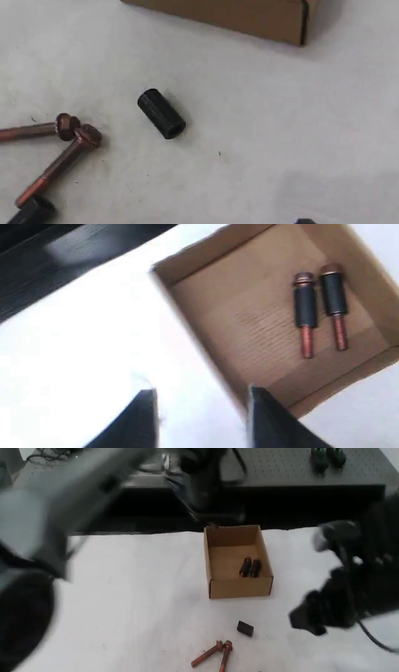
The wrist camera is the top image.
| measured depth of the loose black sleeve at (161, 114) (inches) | 9.6 |
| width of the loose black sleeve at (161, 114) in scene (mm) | 18 |
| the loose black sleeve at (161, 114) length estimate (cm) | 3.8 |
